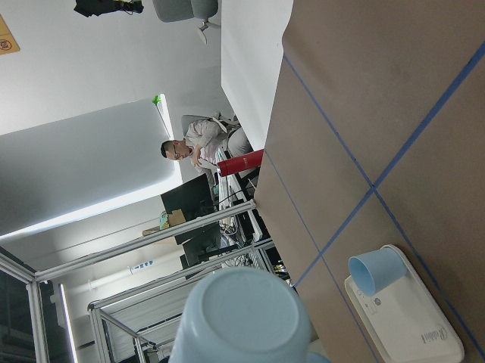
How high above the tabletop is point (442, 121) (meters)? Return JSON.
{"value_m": 0.000}

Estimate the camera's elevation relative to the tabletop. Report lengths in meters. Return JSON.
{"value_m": 0.390}

